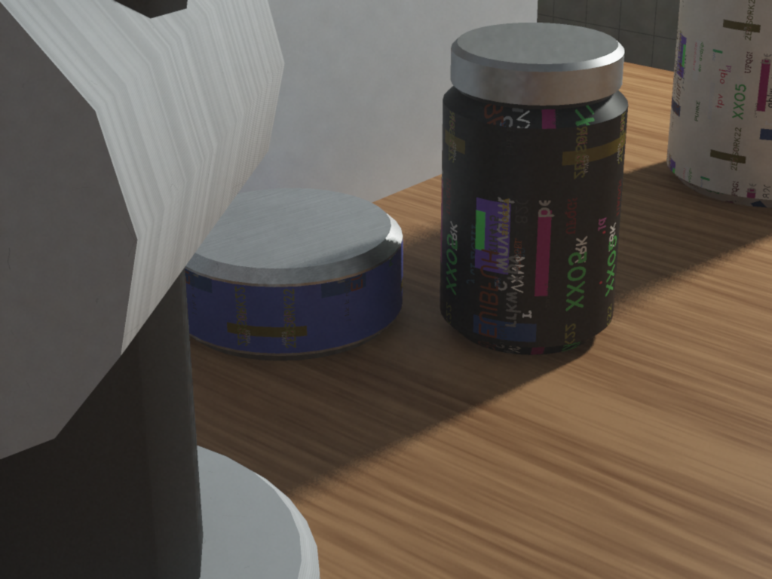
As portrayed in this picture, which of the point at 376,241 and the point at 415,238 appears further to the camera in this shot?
the point at 415,238

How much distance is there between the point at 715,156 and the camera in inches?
24.08

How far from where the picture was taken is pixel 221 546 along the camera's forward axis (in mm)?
325

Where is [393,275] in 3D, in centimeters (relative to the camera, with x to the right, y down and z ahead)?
(0.3, -0.5, 49.6)

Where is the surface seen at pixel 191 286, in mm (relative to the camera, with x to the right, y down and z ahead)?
(-67, -1, 484)

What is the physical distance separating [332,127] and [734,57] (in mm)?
172

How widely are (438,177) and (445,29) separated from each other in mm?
69

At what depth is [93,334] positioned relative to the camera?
0.756 ft

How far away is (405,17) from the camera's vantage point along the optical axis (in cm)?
60.6

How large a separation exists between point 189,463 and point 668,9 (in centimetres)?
98.9

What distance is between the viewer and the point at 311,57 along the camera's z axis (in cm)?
56.8

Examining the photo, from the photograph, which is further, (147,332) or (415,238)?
(415,238)

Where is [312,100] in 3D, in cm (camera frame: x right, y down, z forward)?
(-3.0, -7.8, 57.5)

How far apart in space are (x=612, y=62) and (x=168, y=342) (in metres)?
0.222

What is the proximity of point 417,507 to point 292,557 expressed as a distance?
8.7 centimetres

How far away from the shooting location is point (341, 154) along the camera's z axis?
0.598m

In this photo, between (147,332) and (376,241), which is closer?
(147,332)

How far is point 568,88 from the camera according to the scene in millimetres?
446

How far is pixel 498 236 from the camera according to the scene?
1.531 ft

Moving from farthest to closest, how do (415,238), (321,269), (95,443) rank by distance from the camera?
1. (415,238)
2. (321,269)
3. (95,443)

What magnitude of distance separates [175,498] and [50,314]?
3.10 inches

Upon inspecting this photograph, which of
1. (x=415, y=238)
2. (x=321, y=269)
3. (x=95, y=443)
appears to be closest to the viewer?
(x=95, y=443)

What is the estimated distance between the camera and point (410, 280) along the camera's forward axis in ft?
1.793
